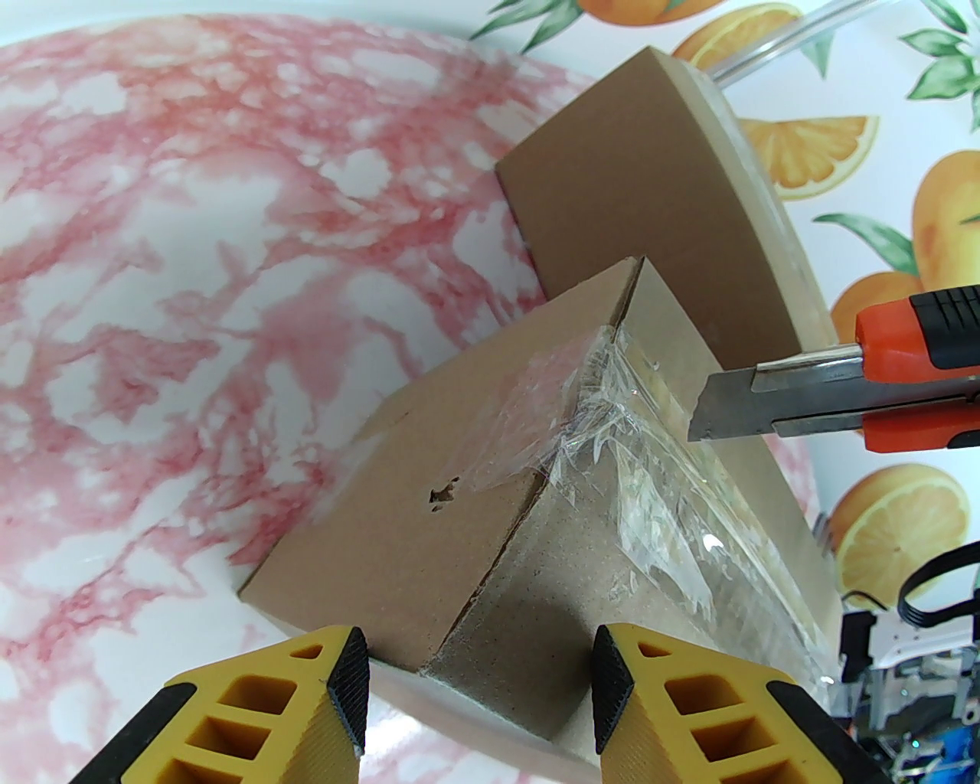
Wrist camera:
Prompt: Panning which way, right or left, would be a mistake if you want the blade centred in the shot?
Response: left

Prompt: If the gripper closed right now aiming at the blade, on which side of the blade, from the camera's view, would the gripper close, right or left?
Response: left

